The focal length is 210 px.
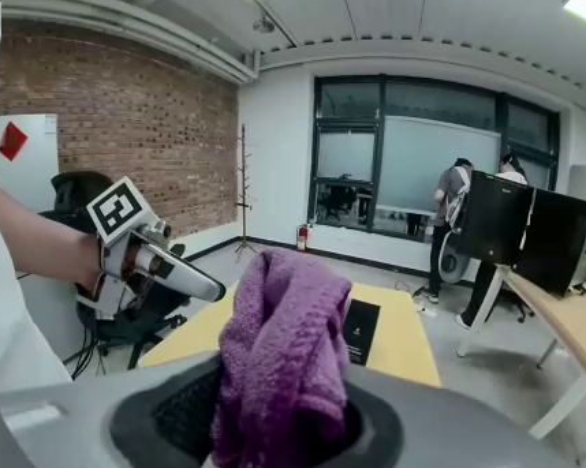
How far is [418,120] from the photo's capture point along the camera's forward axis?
7.710 ft

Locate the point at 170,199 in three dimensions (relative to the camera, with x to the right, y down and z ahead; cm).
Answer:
(-129.0, -39.0, 196.6)

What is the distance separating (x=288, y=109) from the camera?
8.457 feet

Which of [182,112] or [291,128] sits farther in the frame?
[291,128]

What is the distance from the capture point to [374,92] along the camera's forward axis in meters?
2.447

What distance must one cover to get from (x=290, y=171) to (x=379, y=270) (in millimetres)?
1716

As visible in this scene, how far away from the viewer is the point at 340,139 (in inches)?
107.29

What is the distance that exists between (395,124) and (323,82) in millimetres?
1107

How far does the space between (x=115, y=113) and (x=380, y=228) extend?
3.185 metres

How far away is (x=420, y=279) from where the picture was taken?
94.50 inches

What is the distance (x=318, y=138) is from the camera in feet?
9.114

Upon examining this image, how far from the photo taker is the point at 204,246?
2550 millimetres

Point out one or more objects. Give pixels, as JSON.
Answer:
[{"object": "fuzzy purple cloth", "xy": [287, 337]}]

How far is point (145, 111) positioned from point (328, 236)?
8.258 feet

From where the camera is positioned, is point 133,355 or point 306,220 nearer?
point 133,355

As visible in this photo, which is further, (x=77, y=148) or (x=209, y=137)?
(x=209, y=137)

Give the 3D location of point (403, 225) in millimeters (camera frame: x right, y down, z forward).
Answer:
(1465, -125, 2673)

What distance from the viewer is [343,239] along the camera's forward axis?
273.8 cm
